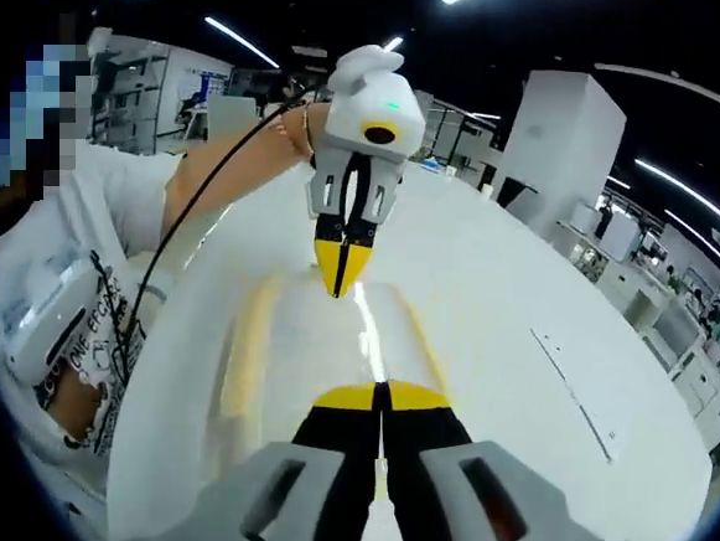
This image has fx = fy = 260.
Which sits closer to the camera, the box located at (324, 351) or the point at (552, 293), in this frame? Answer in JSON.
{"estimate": "box located at (324, 351)"}
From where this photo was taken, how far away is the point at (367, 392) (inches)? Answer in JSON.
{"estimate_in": 3.9}
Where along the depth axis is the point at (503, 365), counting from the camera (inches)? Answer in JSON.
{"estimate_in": 11.8}
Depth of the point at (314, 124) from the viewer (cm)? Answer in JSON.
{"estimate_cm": 22.3}
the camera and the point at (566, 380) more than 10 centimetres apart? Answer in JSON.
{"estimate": true}
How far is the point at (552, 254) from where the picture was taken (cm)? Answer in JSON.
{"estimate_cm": 84.3}
